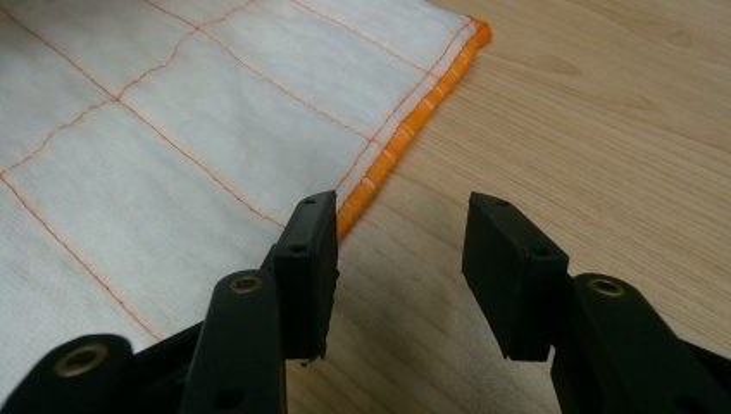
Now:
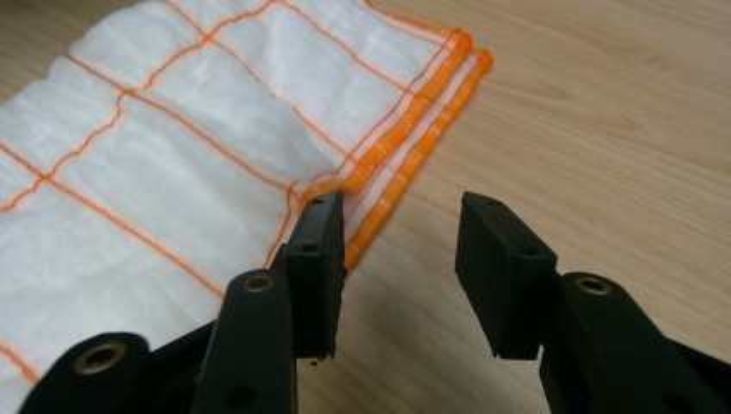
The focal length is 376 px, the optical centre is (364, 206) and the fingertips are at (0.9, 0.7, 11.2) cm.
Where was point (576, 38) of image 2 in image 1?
[590, 10]
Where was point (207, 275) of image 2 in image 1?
[185, 270]
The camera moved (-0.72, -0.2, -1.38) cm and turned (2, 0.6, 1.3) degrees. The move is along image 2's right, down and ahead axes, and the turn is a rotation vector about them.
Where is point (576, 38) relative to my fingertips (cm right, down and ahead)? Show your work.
Match in image 1: (590, 10)
Lens distortion: small
Corrected for the turn = (590, 10) rotated by (-2, -0.6, -1.3) degrees = (577, 23)
Disparity in y = 23 - 38 = -15 px
Pixels from centre = 23 - 206 = -183 px
Depth = (focal length * move down - pixels from centre * move ahead) / disparity = (376 * (-0.2) - (-183) * (-1.38)) / (-15) = (-75.2 - 252.54) / (-15) = -327.74 / (-15) = 21.8 cm
Right of the camera: about 12.4 cm
Down from the camera: about -9.9 cm
From the fingertips = (right, down, depth) - fingertips = (12.4, -9.9, 21.8) - (0.9, 0.7, 11.2) = (11.5, -10.6, 10.6) cm
Between the fingers? no
